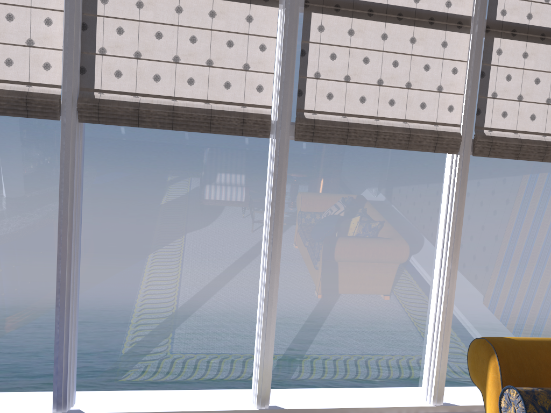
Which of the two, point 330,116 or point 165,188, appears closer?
point 330,116

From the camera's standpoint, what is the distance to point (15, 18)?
3.20m

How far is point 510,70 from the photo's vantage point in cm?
388

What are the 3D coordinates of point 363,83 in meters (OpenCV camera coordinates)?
(0.60, -0.99, 3.67)

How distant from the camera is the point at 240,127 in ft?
11.5

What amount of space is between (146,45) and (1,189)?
73.1 feet

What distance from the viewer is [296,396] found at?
8258 millimetres

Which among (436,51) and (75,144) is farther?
(436,51)

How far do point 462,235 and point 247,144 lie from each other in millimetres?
13079

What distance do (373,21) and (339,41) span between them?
1.01ft

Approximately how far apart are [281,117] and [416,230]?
79.7 feet

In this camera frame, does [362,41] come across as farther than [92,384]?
No

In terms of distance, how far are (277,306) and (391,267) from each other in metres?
6.65

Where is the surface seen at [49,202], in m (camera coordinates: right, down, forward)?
(-11.18, -0.43, 22.60)

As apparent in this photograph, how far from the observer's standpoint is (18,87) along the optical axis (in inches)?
128

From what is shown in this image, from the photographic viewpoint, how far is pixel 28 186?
22446mm

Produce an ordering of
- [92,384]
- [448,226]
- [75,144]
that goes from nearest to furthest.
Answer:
[75,144], [448,226], [92,384]

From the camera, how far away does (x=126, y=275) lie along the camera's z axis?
76.8 ft

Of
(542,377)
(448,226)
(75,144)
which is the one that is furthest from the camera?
(448,226)

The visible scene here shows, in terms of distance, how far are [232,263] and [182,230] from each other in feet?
10.2

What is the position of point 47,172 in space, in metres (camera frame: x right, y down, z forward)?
(-11.45, -1.86, 22.90)

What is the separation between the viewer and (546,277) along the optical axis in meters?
25.9

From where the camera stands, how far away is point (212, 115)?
3453 mm
